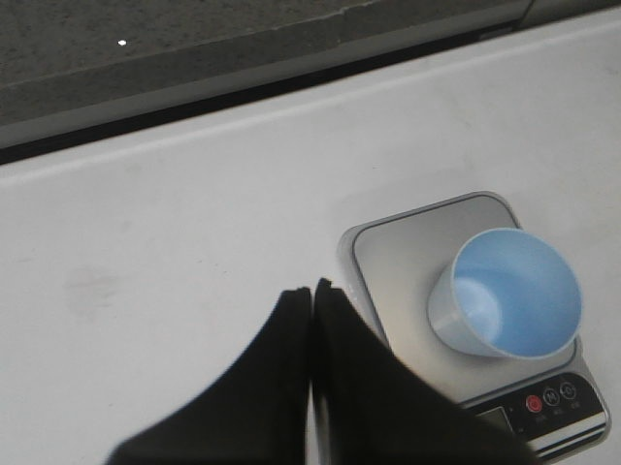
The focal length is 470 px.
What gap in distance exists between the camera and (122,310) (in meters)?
0.37

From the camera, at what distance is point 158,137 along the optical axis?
0.42 m

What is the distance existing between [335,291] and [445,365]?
9.58 inches

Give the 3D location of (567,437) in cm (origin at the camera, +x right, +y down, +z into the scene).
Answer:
(18.0, 15.9, 33.6)

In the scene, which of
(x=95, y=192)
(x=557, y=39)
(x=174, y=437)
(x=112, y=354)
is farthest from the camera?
(x=557, y=39)

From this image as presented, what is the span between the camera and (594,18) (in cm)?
50.5

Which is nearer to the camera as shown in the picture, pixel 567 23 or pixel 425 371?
pixel 425 371

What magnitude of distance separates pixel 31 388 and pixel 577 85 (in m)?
0.54

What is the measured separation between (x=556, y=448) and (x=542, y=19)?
413mm

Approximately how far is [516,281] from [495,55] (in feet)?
0.89

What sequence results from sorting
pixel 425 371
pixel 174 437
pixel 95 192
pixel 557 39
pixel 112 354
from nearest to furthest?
pixel 174 437 < pixel 425 371 < pixel 112 354 < pixel 95 192 < pixel 557 39

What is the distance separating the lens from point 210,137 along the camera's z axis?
1.400ft

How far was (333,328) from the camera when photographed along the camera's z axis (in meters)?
0.10

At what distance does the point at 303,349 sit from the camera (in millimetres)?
91

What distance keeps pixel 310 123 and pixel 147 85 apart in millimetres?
145

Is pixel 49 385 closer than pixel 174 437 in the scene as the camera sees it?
No

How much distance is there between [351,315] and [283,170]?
321 millimetres

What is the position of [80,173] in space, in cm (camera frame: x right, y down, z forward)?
(-19.5, -3.1, 40.5)

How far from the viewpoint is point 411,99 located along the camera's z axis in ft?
1.49

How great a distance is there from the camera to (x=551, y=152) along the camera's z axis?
0.44 meters

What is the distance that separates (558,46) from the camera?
491 millimetres

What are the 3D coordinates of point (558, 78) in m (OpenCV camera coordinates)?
(0.245, -0.131, 0.475)

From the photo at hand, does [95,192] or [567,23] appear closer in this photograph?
[95,192]
